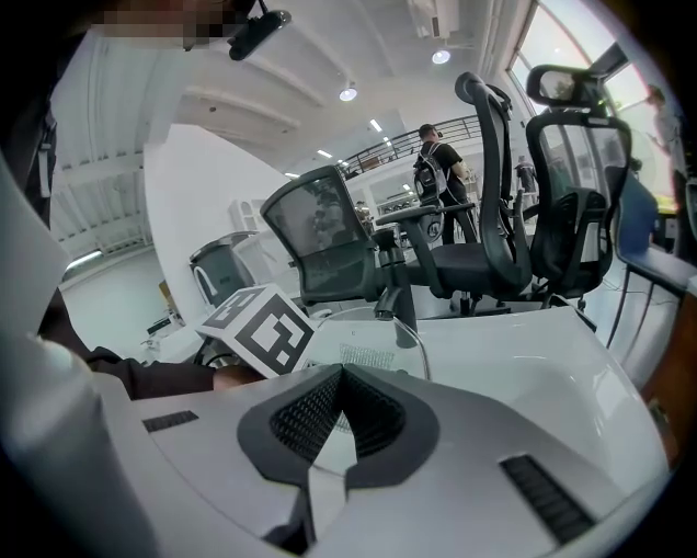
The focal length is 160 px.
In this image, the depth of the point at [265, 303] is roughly 123 mm.
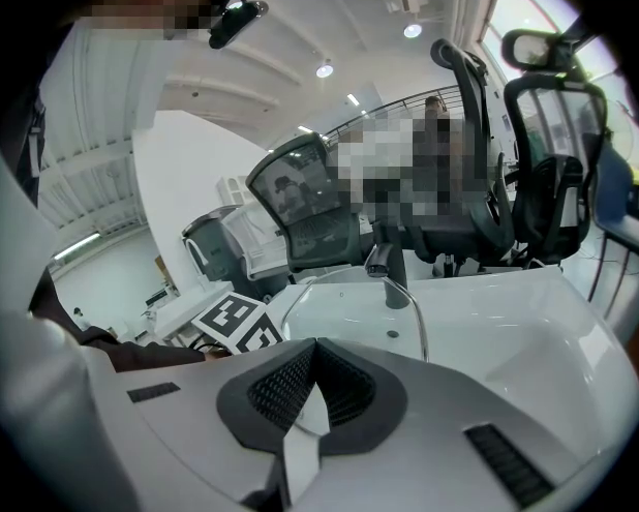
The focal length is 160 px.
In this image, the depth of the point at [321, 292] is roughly 403 mm.
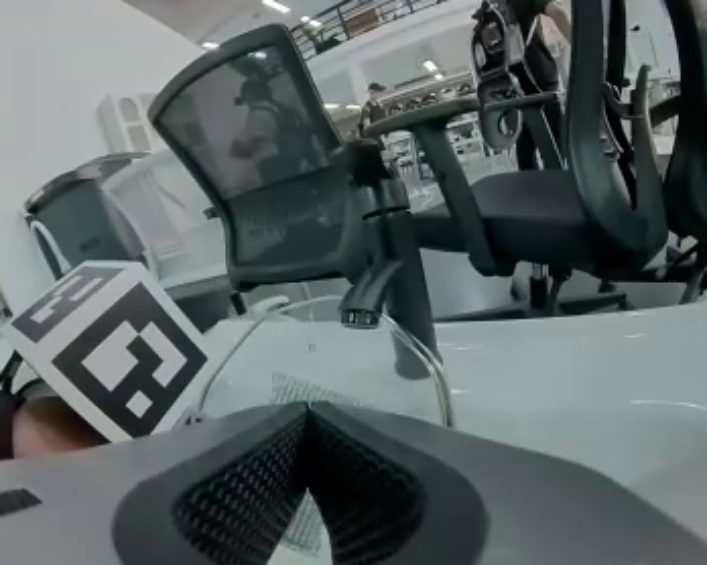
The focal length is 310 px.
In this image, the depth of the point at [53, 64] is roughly 1352 mm.
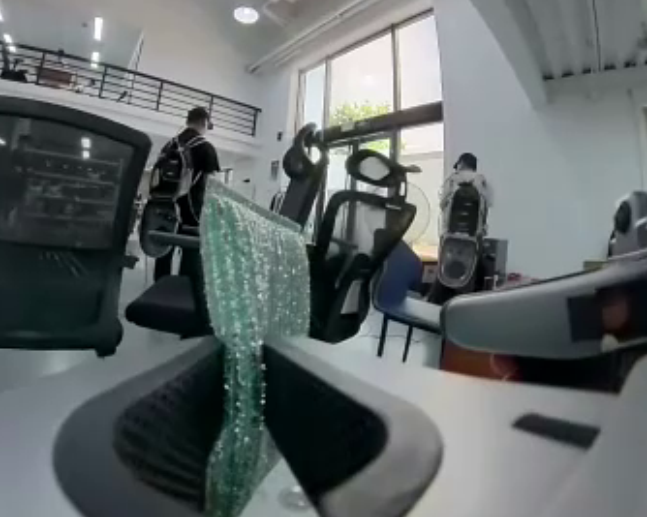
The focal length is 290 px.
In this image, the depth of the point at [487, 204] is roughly 2670 mm.
